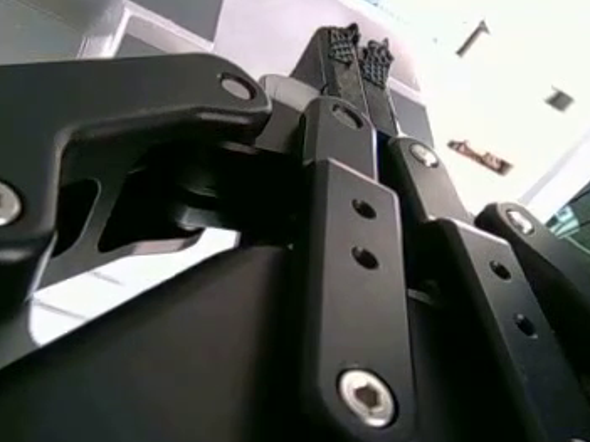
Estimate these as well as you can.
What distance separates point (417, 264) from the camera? About 0.114 m from the camera.
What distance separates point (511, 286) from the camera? About 0.101 m from the camera.
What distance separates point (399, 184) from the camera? About 0.127 m from the camera.
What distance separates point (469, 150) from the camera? About 0.306 m from the camera.
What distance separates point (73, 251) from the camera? About 0.105 m from the camera.
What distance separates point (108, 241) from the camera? About 0.117 m from the camera.
